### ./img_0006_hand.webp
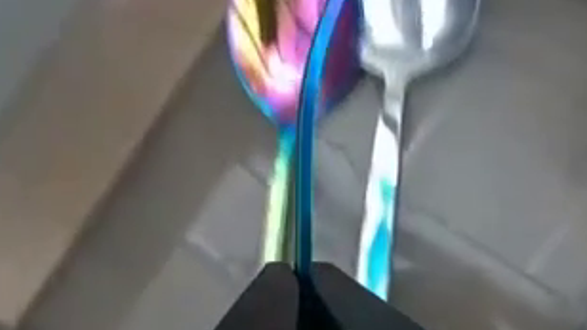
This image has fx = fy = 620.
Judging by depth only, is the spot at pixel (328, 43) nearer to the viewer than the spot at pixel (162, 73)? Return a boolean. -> True
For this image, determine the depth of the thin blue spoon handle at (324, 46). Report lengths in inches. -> 5.6 inches.
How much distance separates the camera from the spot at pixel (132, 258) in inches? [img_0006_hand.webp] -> The depth is 6.5 inches.
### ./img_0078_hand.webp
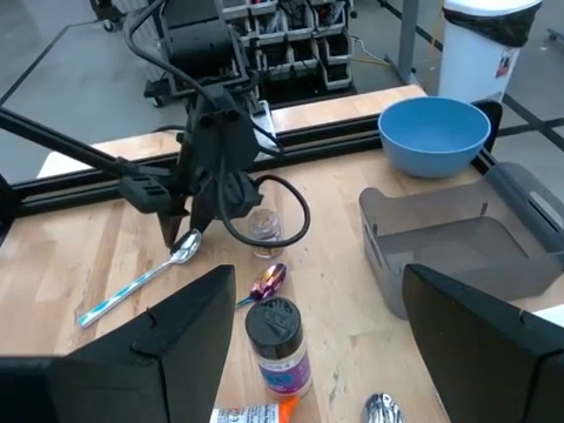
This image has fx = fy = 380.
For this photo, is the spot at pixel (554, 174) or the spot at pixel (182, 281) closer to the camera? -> That's the spot at pixel (182, 281).
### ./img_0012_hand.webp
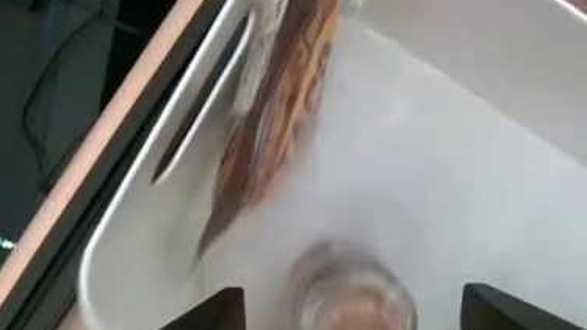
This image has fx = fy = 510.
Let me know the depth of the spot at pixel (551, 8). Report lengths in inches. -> I'd estimate 5.5 inches.
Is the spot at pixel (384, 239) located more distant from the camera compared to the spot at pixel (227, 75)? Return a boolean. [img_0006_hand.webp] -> False
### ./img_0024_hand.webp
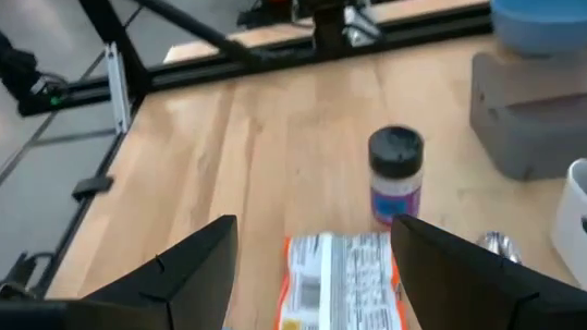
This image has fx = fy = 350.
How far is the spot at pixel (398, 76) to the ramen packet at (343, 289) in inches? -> That's roughly 14.4 inches.
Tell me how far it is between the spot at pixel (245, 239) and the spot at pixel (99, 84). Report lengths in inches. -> Close to 20.5 inches.
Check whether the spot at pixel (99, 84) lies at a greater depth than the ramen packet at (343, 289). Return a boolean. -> True
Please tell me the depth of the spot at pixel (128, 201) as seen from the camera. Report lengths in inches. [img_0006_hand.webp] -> I'd say 6.7 inches.
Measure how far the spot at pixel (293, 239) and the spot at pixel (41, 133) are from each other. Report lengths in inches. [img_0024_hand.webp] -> Roughly 101.5 inches.
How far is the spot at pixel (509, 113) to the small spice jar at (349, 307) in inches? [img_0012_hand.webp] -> About 4.3 inches apart.
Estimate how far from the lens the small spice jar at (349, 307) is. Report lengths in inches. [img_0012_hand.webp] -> Its depth is about 5.7 inches.
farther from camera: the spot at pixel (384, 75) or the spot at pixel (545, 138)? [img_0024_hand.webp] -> The spot at pixel (384, 75).
